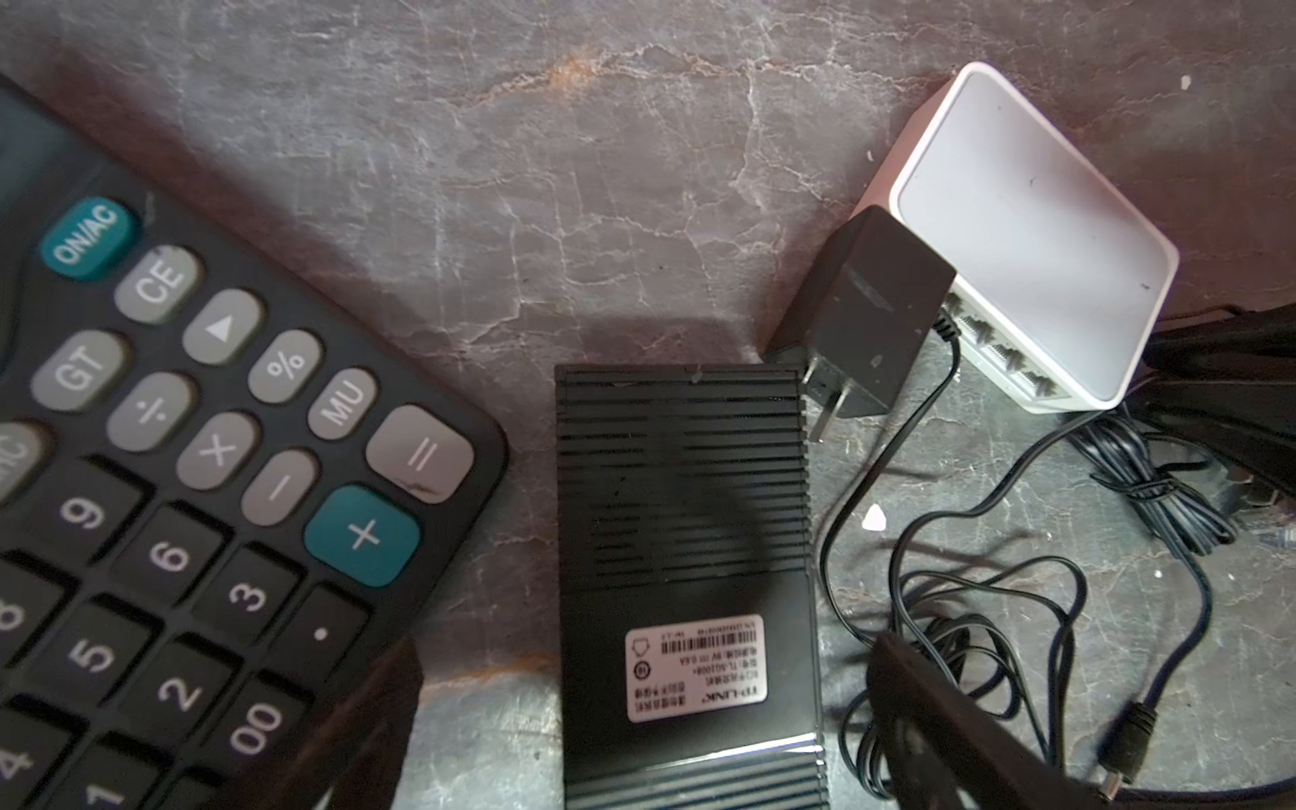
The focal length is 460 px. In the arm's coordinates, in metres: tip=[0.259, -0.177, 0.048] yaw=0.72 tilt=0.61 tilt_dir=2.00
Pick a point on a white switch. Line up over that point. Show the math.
White switch: at (1038, 238)
Spot straight below the gripper: (626, 636)
Gap right in the picture ~ 0.138 m
Gap up in the picture ~ 0.107 m
Picture right, in the arm's axes = (cos(yaw), sin(yaw)) = (cos(0.72), sin(0.72)) = (0.752, 0.659)
Picture up, in the arm's axes = (-sin(yaw), cos(yaw)) = (-0.659, 0.752)
Move = gap right * picture right + gap up * picture up = 0.138 * (0.752, 0.659) + 0.107 * (-0.659, 0.752) = (0.033, 0.171) m
Goal = tip + move = (0.259, -0.177) + (0.033, 0.171) = (0.292, -0.006) m
Length of the move = sqrt(0.033**2 + 0.171**2) = 0.174 m
Lined up before the move (within 0.02 m)? 0.174 >= 0.02, so no
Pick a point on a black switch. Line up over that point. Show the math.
Black switch: at (687, 561)
Spot straight below the gripper: (626, 636)
Gap right in the picture ~ 0.015 m
Gap up in the picture ~ 0.016 m
Picture right, in the arm's axes = (cos(yaw), sin(yaw)) = (cos(0.72), sin(0.72)) = (0.752, 0.659)
Picture up, in the arm's axes = (-sin(yaw), cos(yaw)) = (-0.659, 0.752)
Move = gap right * picture right + gap up * picture up = 0.015 * (0.752, 0.659) + 0.016 * (-0.659, 0.752) = (0.001, 0.022) m
Goal = tip + move = (0.259, -0.177) + (0.001, 0.022) = (0.260, -0.155) m
Length of the move = sqrt(0.001**2 + 0.022**2) = 0.022 m
Lined up before the move (within 0.02 m)? 0.022 >= 0.02, so no
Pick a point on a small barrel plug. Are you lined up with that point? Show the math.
Small barrel plug: at (1122, 743)
Spot straight below the gripper: (626, 636)
Gap right in the picture ~ 0.184 m
Gap up in the picture ~ -0.056 m
Picture right, in the arm's axes = (cos(yaw), sin(yaw)) = (cos(0.72), sin(0.72)) = (0.752, 0.659)
Picture up, in the arm's axes = (-sin(yaw), cos(yaw)) = (-0.659, 0.752)
Move = gap right * picture right + gap up * picture up = 0.184 * (0.752, 0.659) + (-0.056) * (-0.659, 0.752) = (0.175, 0.079) m
Goal = tip + move = (0.259, -0.177) + (0.175, 0.079) = (0.434, -0.098) m
Length of the move = sqrt(0.175**2 + 0.079**2) = 0.192 m
Lined up (within 0.02 m)? 0.192 >= 0.02, so no
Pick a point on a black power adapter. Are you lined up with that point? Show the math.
Black power adapter: at (869, 316)
Spot straight below the gripper: (626, 636)
Gap right in the picture ~ 0.071 m
Gap up in the picture ~ 0.078 m
Picture right, in the arm's axes = (cos(yaw), sin(yaw)) = (cos(0.72), sin(0.72)) = (0.752, 0.659)
Picture up, in the arm's axes = (-sin(yaw), cos(yaw)) = (-0.659, 0.752)
Move = gap right * picture right + gap up * picture up = 0.071 * (0.752, 0.659) + 0.078 * (-0.659, 0.752) = (0.002, 0.105) m
Goal = tip + move = (0.259, -0.177) + (0.002, 0.105) = (0.261, -0.072) m
Length of the move = sqrt(0.002**2 + 0.105**2) = 0.105 m
Lined up (within 0.02 m)? 0.105 >= 0.02, so no
